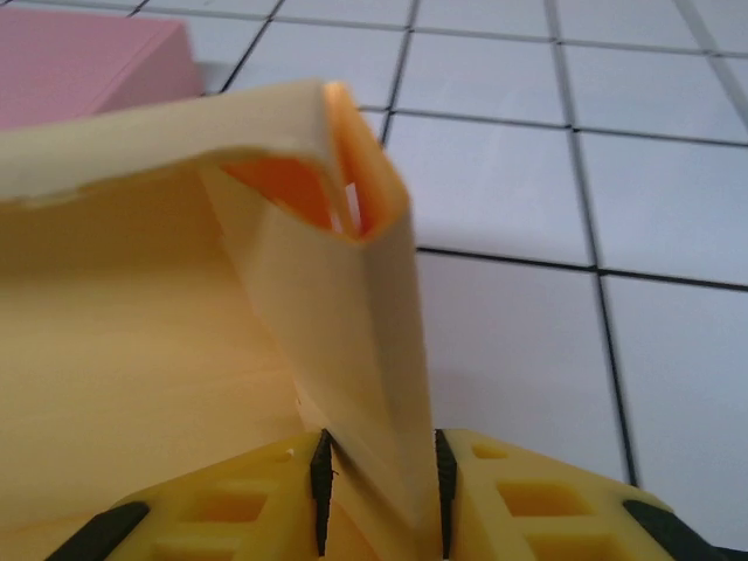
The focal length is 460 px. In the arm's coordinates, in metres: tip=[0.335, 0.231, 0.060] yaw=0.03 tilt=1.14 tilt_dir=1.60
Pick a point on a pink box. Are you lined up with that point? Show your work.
Pink box: pixel (68, 64)
Going straight down, the gripper lands at: (383, 455)
Gap right in the image ≈ -0.138 m
Gap up in the image ≈ 0.177 m
Image right, in the arm's axes = (cos(yaw), sin(yaw)) = (cos(0.03), sin(0.03)) = (1.000, 0.030)
Image up, in the arm's axes = (-sin(yaw), cos(yaw)) = (-0.030, 1.000)
Move = gap right × image right + gap up × image up = -0.138 × (1.000, 0.030) + 0.177 × (-0.030, 1.000) = (-0.143, 0.173) m
Goal = tip + move = (0.335, 0.231) + (-0.143, 0.173) = (0.192, 0.404) m
Distance to move = √((-0.143)² + 0.173²) = 0.224 m
Lined up (within 0.02 m)? 0.224 ≥ 0.02, so no
